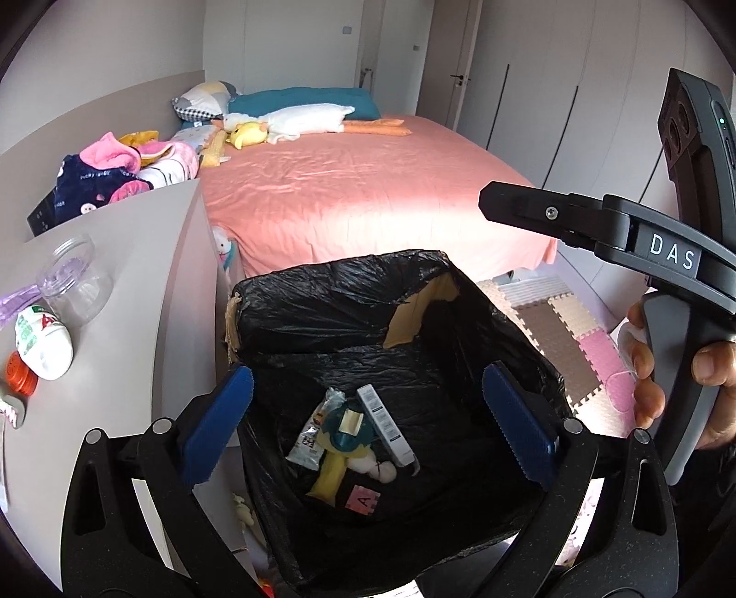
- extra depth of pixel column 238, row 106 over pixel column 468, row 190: 32.3 centimetres.
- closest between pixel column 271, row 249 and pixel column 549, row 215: Pixel column 549, row 215.
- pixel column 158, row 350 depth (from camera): 18.0 centimetres.
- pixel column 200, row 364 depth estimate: 28.4 centimetres.
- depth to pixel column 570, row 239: 8.6 centimetres.
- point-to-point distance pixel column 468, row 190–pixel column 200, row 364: 112.3 centimetres.
